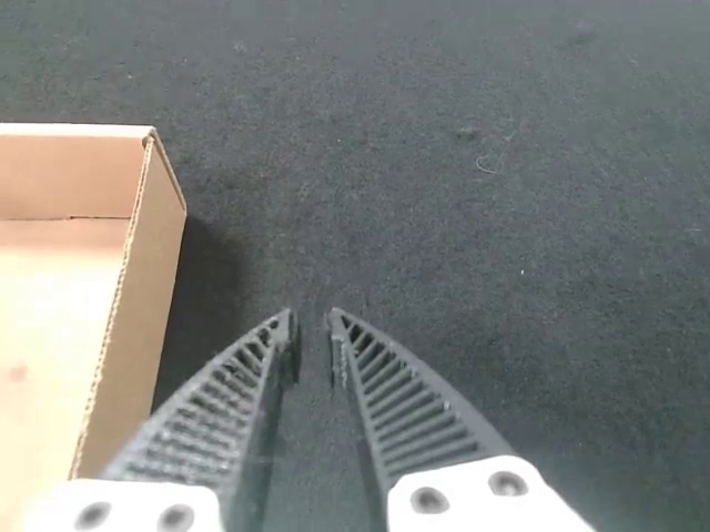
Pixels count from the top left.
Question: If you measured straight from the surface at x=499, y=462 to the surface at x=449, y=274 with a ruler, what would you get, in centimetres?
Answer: It's about 12.9 centimetres.

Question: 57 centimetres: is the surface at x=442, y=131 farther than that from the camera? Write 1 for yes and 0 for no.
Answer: 0

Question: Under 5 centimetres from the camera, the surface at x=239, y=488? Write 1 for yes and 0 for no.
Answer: 0

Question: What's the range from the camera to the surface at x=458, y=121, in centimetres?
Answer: Its depth is about 25.1 centimetres.

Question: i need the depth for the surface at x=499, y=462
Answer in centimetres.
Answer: Close to 8.2 centimetres.

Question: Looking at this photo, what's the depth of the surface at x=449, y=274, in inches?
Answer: About 8.2 inches.

